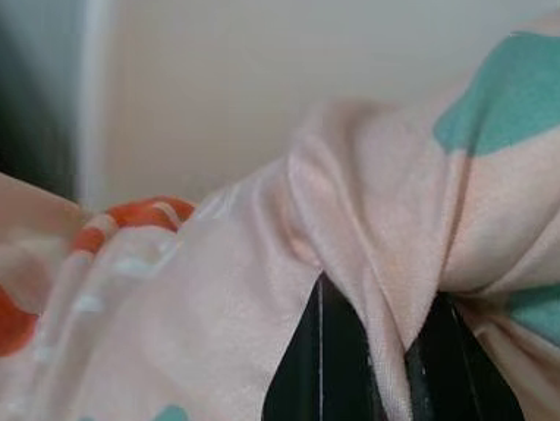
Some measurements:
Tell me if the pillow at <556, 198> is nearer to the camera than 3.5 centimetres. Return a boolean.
False

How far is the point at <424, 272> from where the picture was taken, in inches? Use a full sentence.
Measured from the camera, the point at <424, 272> is 3.2 inches away.

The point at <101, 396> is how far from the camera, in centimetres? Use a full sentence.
From the lens, the point at <101, 396> is about 13.1 centimetres away.

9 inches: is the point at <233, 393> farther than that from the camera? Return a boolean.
False

